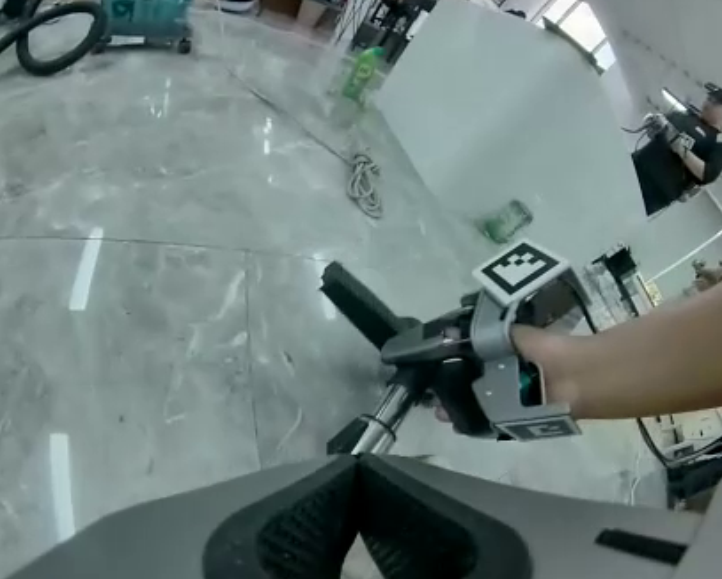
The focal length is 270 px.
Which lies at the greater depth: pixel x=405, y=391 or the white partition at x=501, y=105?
The white partition at x=501, y=105
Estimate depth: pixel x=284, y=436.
10.2in
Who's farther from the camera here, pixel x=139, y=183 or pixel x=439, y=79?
Pixel x=439, y=79
